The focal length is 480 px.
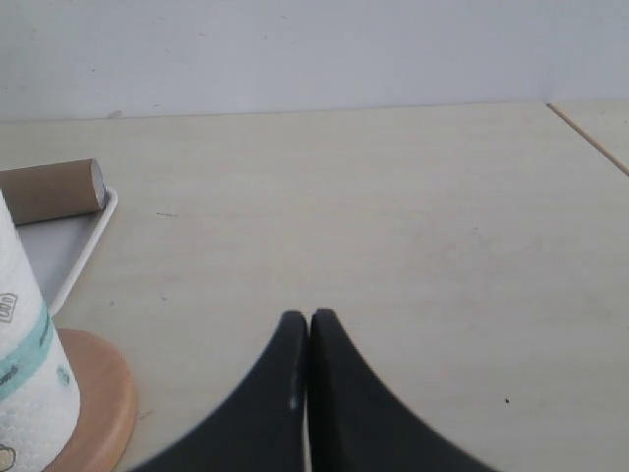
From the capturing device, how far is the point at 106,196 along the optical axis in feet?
1.579

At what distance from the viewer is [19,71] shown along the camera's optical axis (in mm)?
610

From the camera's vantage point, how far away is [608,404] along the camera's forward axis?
287mm

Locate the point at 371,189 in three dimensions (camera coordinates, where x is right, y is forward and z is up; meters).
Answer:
(0.060, 0.493, 0.027)

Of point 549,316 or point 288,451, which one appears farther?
point 549,316

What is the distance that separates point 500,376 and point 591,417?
0.051 meters

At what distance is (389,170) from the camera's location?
1.720 ft

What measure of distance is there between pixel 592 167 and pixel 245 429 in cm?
55.2

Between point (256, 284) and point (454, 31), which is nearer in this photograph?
point (256, 284)

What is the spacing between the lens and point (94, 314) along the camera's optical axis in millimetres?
358

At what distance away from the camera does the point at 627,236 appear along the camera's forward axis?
1.378ft

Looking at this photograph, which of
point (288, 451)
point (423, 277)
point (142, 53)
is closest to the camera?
point (288, 451)

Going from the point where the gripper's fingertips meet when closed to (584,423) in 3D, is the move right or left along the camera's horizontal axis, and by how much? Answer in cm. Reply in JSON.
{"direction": "right", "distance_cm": 15.5}

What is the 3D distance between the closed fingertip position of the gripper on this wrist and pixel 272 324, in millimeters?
231

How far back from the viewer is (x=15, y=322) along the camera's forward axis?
7.81 inches

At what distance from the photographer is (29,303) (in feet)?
0.674

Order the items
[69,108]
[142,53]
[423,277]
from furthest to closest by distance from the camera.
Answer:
[69,108] > [142,53] > [423,277]

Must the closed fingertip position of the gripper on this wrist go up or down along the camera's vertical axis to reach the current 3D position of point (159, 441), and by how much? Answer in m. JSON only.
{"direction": "down", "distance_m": 0.095}

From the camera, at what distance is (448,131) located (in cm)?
60.3

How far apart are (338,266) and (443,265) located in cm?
8.5

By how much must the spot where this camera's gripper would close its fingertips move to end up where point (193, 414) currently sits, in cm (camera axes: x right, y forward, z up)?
(-7.0, 16.9, -8.6)

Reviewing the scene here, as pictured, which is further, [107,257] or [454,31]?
[454,31]

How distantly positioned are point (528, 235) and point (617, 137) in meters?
0.257

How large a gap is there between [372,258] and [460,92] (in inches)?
14.03

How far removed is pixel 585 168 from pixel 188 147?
44.4 cm

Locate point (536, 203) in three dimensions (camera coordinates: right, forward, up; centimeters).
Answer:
(21.3, 46.6, 1.2)

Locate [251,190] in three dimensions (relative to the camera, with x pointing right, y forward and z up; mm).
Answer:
(-64, 496, 26)
